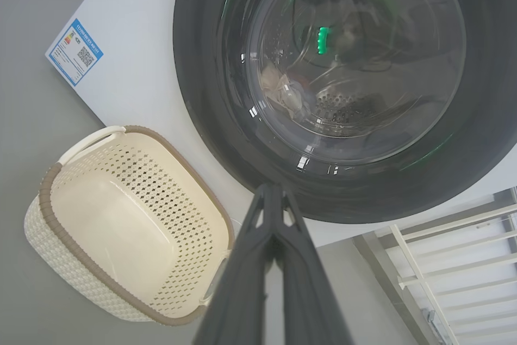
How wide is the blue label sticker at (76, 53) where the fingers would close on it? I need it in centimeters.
My estimate is 7.2 centimeters.

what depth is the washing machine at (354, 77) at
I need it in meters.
About 0.395 meters from the camera.

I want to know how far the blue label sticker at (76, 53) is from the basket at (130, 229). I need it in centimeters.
Around 33.5 centimeters.

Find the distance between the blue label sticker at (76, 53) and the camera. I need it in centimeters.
It's about 44.9 centimeters away.

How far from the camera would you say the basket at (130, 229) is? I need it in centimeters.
Roughly 50.5 centimeters from the viewpoint.

